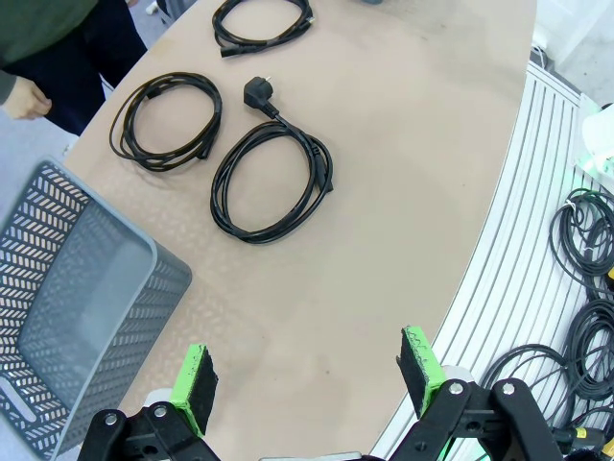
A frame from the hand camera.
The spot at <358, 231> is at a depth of 42 cm.
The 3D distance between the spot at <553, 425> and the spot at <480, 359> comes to 25 cm.
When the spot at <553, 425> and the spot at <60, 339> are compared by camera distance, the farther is the spot at <553, 425>.
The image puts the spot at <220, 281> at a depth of 41 cm.
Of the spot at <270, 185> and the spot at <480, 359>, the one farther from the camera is the spot at <480, 359>.
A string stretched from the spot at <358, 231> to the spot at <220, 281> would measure 18 cm.
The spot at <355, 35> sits 49 cm from the camera.
